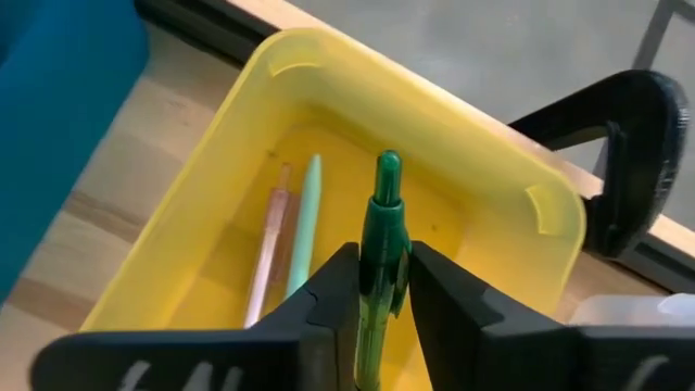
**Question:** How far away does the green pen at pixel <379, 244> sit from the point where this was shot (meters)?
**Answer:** About 0.092 m.

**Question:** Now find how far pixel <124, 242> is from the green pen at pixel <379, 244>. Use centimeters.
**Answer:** About 12.9 cm.

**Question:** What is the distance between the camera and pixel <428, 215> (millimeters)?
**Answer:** About 183 mm.

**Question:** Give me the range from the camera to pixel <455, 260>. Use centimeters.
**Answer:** About 18.4 cm.

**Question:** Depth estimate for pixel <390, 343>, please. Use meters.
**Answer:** About 0.175 m.

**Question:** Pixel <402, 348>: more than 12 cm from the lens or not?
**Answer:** Yes.

